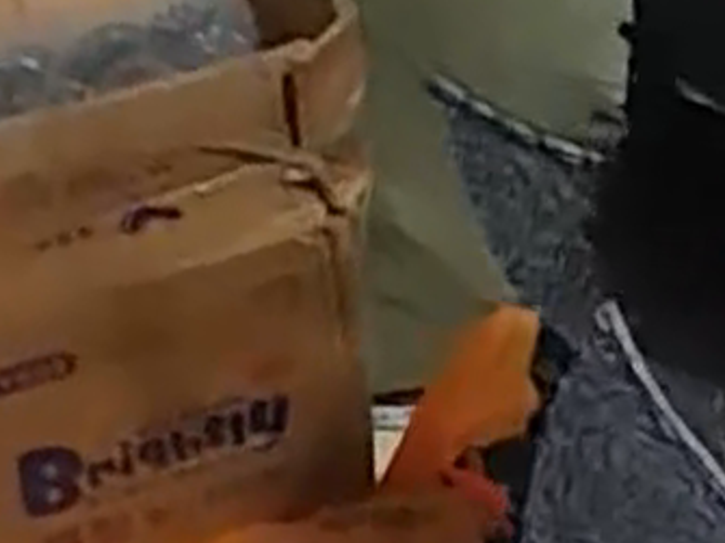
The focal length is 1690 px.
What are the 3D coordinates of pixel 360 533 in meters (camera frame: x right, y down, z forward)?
(0.000, 0.176, 1.147)

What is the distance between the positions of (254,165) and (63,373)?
0.176m

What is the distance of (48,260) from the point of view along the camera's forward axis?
1.043 m

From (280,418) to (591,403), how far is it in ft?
2.863

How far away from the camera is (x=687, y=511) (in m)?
0.311

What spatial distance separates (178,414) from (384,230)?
0.293 m

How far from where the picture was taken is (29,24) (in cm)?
115.6

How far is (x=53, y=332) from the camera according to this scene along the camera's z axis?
1.072 m

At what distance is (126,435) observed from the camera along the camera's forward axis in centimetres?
113.1

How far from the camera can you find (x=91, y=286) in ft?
3.504

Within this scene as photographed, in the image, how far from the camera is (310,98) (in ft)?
3.427

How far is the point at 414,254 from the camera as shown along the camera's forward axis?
4.439 feet

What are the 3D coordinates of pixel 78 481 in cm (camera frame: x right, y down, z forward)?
(-18.1, 13.7, 114.0)

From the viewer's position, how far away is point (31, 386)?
1084 millimetres

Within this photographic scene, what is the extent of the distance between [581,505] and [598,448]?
12 millimetres

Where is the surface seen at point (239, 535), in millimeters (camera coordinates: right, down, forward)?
(-81, 177, 1160)

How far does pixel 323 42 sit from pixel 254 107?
0.057m

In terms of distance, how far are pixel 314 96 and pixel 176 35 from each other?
15.0 centimetres
